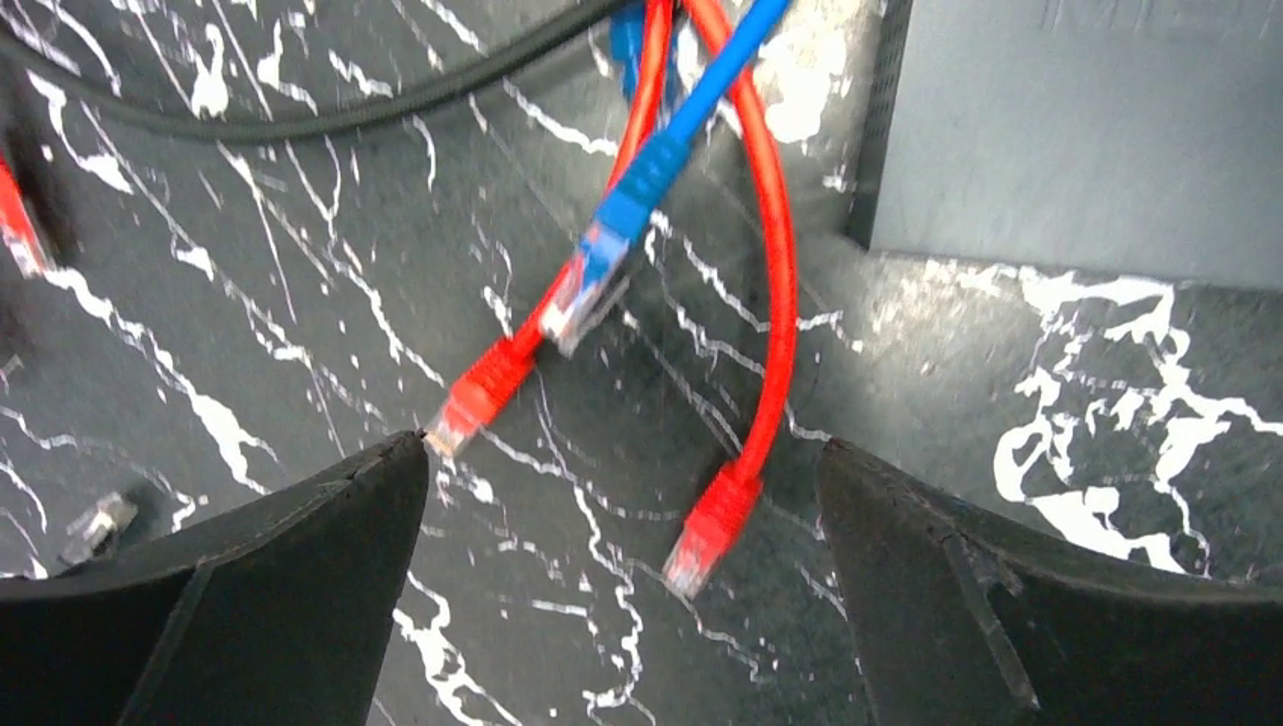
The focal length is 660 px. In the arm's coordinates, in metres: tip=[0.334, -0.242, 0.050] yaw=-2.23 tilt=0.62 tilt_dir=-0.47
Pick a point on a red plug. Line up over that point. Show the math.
Red plug: pixel (723, 507)
Going straight down, the gripper lands at: (636, 402)
Error right in the image ≈ 0.025 m
Error up in the image ≈ -0.022 m
Image right, in the arm's axes = (cos(yaw), sin(yaw)) = (cos(-2.23), sin(-2.23)) = (-0.612, -0.790)
Image up, in the arm's axes = (-sin(yaw), cos(yaw)) = (0.790, -0.612)
Move = error right × image right + error up × image up = 0.025 × (-0.612, -0.790) + (-0.022) × (0.790, -0.612) = (-0.033, -0.006) m
Goal = tip + move = (0.334, -0.242) + (-0.033, -0.006) = (0.301, -0.248) m
Distance to move = √((-0.033)² + (-0.006)²) = 0.034 m
Lined up already (within 0.02 m)? 0.034 ≥ 0.02, so no
